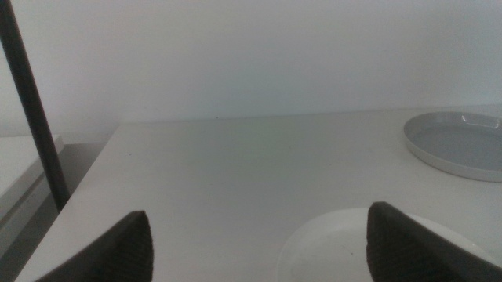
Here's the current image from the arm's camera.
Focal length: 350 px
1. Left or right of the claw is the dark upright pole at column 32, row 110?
left
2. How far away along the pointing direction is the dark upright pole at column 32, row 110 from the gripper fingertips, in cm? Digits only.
28.0
